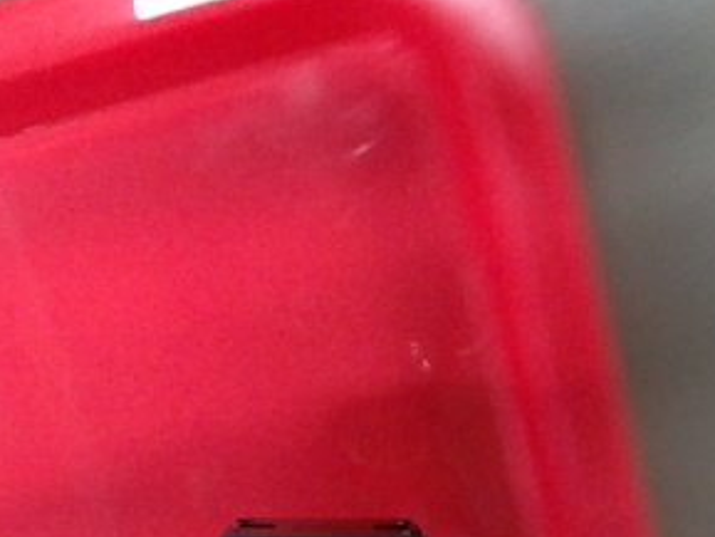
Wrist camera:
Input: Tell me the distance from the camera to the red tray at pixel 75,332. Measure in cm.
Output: It's about 22.5 centimetres away.
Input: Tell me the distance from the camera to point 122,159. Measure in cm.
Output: It's about 21.4 centimetres away.
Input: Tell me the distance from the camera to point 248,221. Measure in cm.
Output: It's about 21.5 centimetres away.
